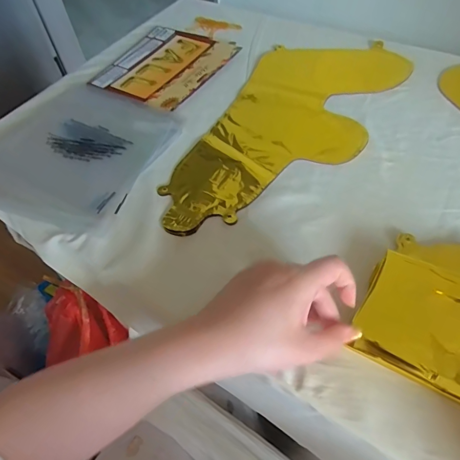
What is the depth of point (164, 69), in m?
0.622
